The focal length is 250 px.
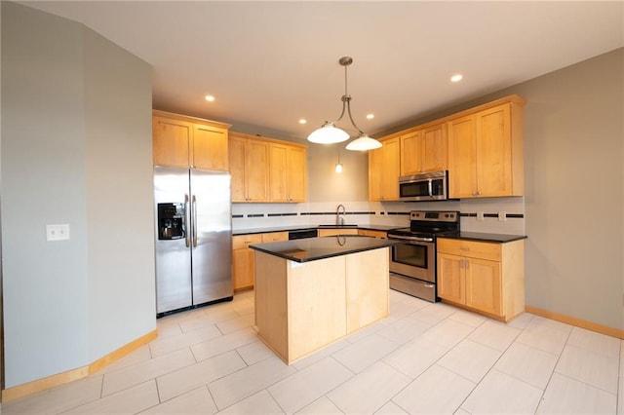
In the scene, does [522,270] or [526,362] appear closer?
[526,362]

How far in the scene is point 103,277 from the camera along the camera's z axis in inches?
80.1

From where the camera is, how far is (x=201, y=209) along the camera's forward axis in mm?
3113

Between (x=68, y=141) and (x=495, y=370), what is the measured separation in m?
3.68

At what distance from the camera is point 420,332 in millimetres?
2479

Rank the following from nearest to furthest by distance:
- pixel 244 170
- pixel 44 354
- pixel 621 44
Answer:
1. pixel 44 354
2. pixel 621 44
3. pixel 244 170

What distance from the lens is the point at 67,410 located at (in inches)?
62.2

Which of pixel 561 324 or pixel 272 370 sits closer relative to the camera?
pixel 272 370

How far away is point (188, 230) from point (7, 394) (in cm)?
175

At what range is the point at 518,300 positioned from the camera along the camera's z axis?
279 centimetres

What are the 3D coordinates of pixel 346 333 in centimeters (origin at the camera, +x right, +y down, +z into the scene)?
(33, 122, 238)

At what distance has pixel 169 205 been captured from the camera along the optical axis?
2.90 meters

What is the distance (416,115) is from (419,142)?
0.51 meters

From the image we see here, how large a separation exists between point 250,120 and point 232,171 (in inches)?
35.6

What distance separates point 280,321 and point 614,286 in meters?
3.15

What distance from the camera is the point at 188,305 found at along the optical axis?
3.04 m

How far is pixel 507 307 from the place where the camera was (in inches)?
104

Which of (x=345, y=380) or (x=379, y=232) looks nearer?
(x=345, y=380)

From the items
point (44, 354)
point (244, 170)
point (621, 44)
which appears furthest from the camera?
point (244, 170)

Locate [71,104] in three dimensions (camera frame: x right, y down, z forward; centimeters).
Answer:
(-182, -78, 187)

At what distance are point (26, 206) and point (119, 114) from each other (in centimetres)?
97

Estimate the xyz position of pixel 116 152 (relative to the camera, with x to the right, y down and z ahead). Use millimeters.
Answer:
(-1689, -476, 2131)

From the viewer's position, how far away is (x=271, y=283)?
2.21m
